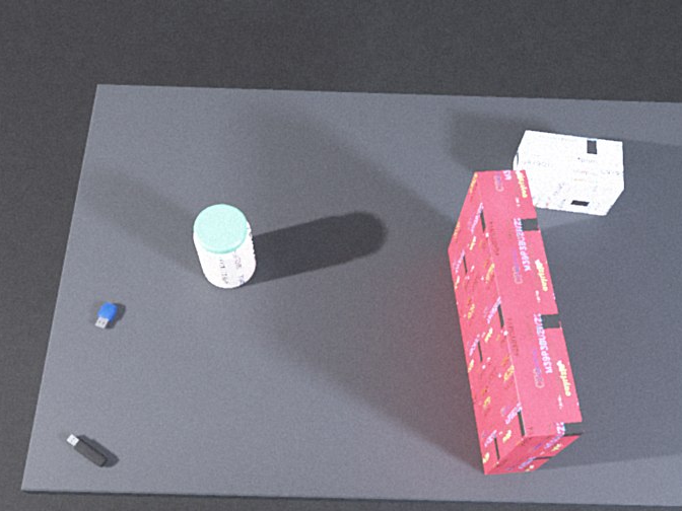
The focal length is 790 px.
**Question:** In the actual world, the box at <571, 171> is how far from the jar at <224, 245>?
a: 0.452 m
b: 0.831 m
**Answer:** a: 0.452 m

**Question:** Guess how far the point at <201, 417> is from the lens.
a: 0.927 m
b: 0.614 m
**Answer:** a: 0.927 m

**Question:** Which is more close to camera, the jar at <224, 245> or the point at <189, 23>?
a: the point at <189, 23>
b: the jar at <224, 245>
**Answer:** b: the jar at <224, 245>

